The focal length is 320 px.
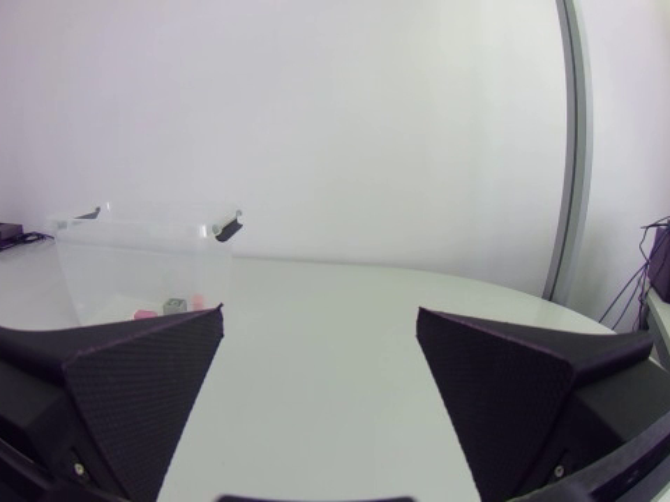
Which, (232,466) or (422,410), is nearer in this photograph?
(232,466)

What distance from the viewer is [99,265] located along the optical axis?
342 millimetres

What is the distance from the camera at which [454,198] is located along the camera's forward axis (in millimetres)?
780

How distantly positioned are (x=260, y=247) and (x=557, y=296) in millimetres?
753

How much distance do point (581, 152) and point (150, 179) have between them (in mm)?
1065

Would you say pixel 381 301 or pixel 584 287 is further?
pixel 584 287

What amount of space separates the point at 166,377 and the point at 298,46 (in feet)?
2.631

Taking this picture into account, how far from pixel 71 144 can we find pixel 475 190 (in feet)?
3.988

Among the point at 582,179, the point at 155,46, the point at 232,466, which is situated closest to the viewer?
the point at 232,466

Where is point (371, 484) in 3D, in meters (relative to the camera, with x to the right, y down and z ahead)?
(0.034, 0.203, 0.219)

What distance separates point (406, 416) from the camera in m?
0.307

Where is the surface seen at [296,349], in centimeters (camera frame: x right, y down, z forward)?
(-5.3, 13.8, 42.7)

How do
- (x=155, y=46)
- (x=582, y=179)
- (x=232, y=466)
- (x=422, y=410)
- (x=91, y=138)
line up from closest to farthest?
(x=232, y=466) < (x=422, y=410) < (x=582, y=179) < (x=155, y=46) < (x=91, y=138)

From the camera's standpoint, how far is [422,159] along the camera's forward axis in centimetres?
75.1

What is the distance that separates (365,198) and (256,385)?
548 millimetres

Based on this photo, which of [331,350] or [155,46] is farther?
[155,46]

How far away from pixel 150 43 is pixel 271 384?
0.900 m

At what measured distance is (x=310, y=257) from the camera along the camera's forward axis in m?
0.818

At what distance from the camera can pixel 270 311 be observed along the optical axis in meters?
0.528

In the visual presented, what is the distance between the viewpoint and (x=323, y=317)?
1.720ft

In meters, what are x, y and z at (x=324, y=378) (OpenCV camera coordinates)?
(-0.012, 0.157, 0.368)

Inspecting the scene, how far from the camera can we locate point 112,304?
0.371 m

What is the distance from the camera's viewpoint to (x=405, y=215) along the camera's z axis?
791 millimetres
